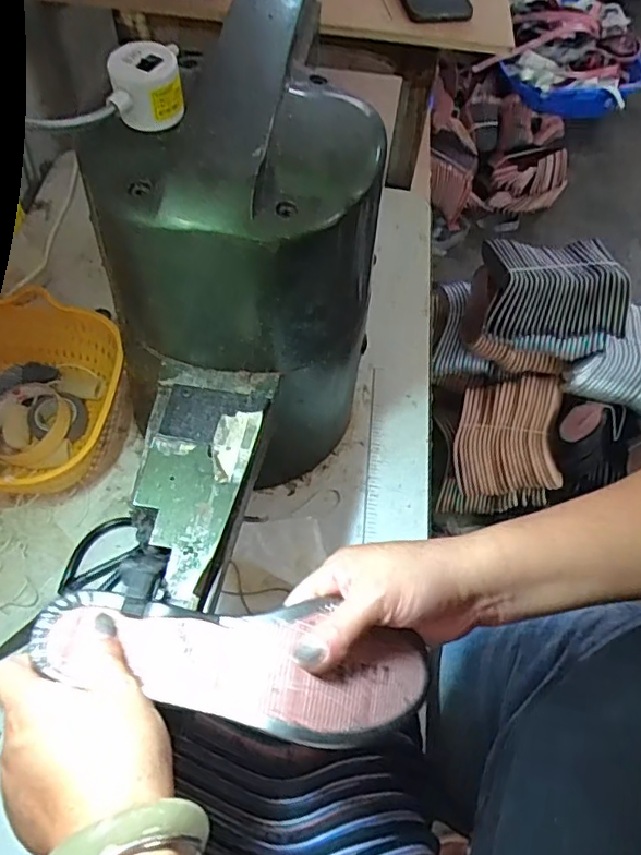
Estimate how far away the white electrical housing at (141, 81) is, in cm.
36.9
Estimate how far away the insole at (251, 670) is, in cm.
35.3
